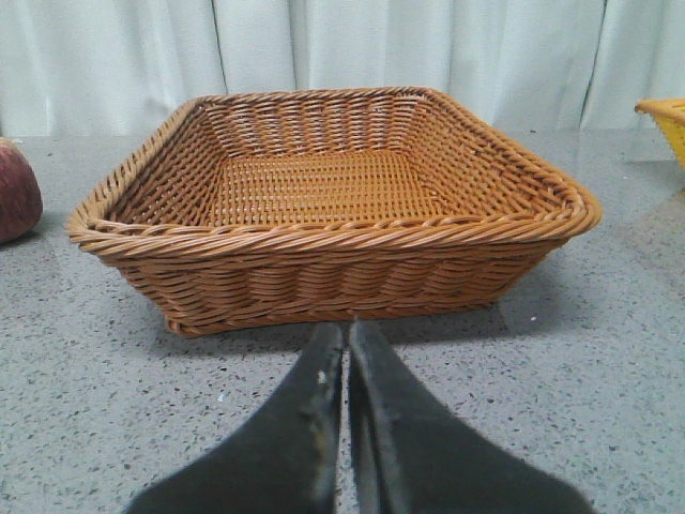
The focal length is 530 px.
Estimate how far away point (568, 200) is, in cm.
25.0
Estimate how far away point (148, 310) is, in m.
0.29
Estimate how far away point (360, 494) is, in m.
0.07
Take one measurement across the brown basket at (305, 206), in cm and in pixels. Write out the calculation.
Physical size ~ 23.7 cm
Opposite edges: (67, 228), (574, 181)
Size in the image = sqrt((574 - 67)**2 + (228 - 181)**2) = 509 px
